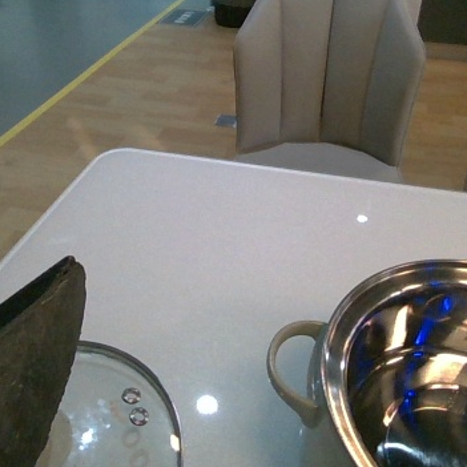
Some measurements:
In the wrist view, the vertical jog that puts the tool tip in line with the lid located at 116,426 is 35.0 cm down.
In the wrist view, the vertical jog that puts the tool tip in line with the pot located at 423,390 is 30.3 cm down.
The along-axis distance from the fingertips to the pot located at 423,390 works out to 20.6 cm.
In the pointing direction, the distance still to close between the jaws and the lid located at 116,426 is 20.6 cm.
